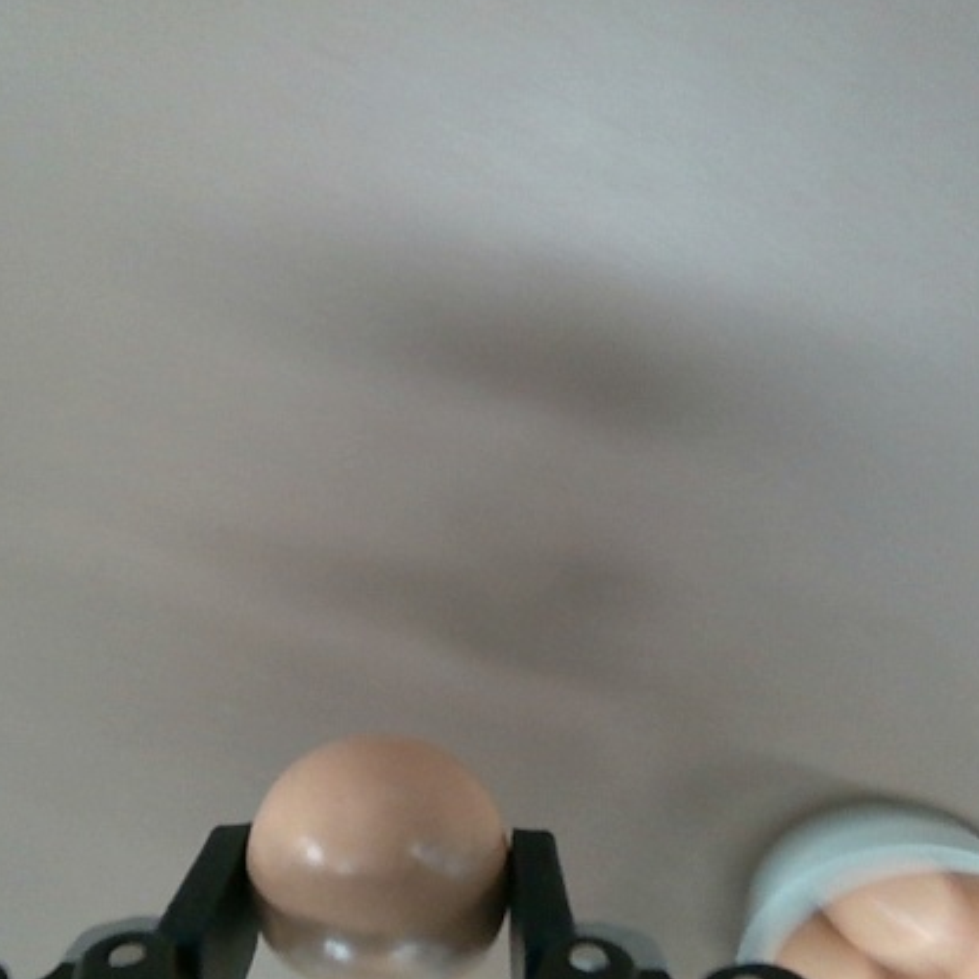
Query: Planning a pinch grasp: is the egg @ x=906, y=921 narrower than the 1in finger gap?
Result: no
